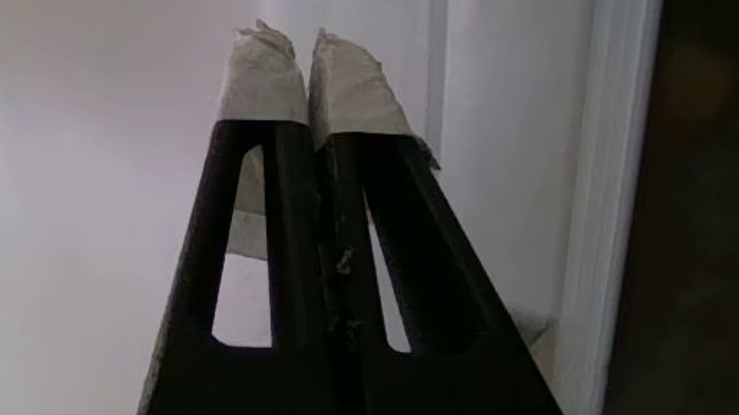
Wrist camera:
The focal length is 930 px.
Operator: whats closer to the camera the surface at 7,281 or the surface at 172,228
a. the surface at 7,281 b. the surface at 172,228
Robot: b.
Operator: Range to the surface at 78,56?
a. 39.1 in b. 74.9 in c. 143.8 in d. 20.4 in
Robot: d.
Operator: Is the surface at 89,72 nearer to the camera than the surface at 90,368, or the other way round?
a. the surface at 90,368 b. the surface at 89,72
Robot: b.
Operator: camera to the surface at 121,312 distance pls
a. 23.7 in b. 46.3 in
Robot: a.
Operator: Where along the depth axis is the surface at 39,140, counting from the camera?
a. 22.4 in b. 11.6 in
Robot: a.
